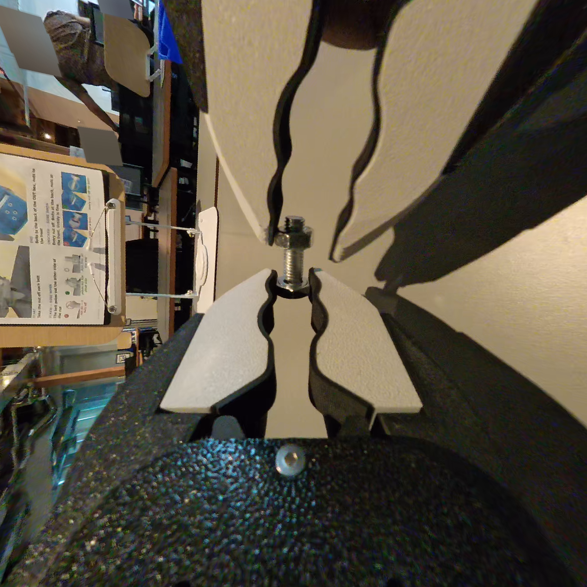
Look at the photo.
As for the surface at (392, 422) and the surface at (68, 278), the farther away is the surface at (68, 278).
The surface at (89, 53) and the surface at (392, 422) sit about 324.2 cm from each other.
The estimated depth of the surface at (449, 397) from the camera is 6.7 cm.
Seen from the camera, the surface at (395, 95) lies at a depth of 6.2 cm.
